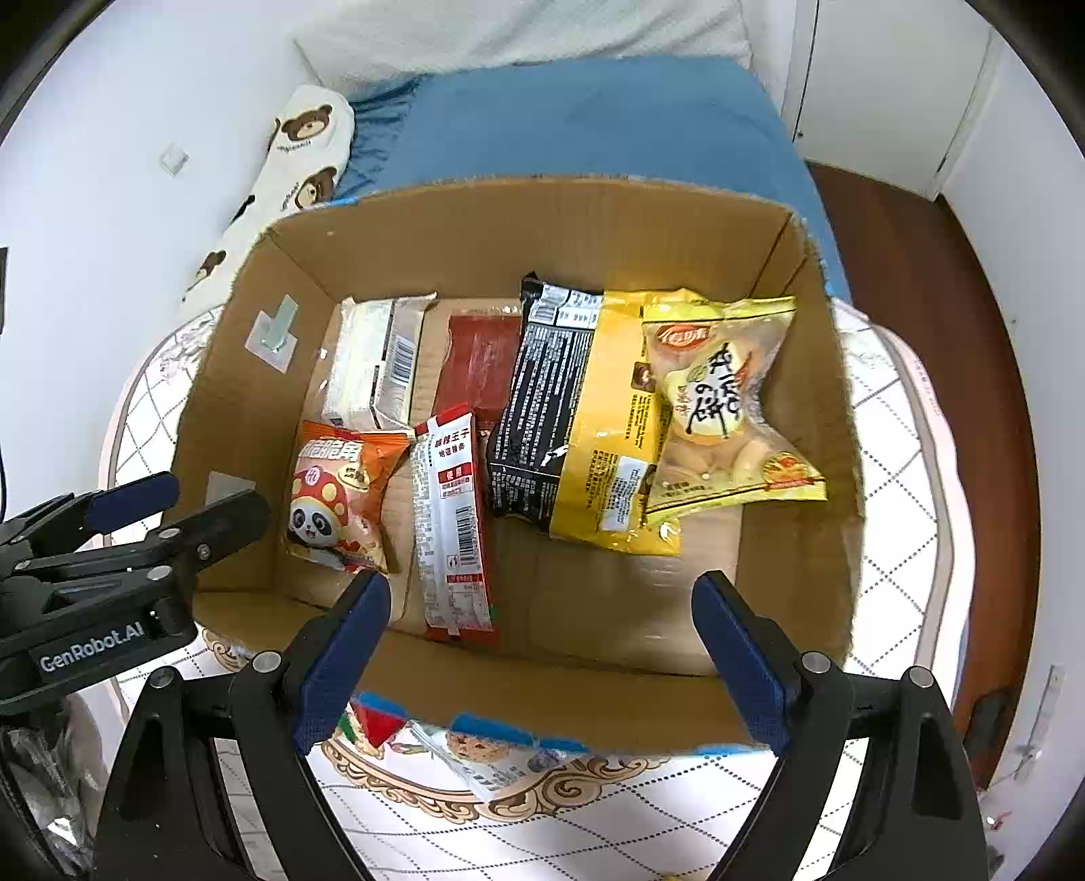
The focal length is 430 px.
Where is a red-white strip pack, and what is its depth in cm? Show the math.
Pixel: (451, 522)
Endpoints: (438, 416), (458, 638)
Span in the image = sqrt((458 - 438)**2 + (638 - 416)**2) = 223 px
Real span ~ 14.6 cm
Distance = focal length * real span / span in the image = 430 * 14.6 / 223 = 28.2 cm
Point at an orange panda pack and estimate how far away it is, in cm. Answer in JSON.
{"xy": [336, 495], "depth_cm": 25.5}
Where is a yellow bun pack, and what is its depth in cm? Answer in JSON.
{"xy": [719, 400], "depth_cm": 19.7}
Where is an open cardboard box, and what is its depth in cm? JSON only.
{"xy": [224, 400], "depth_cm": 23.3}
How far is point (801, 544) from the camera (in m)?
0.181
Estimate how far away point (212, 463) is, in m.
0.226
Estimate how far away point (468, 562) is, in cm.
24.8
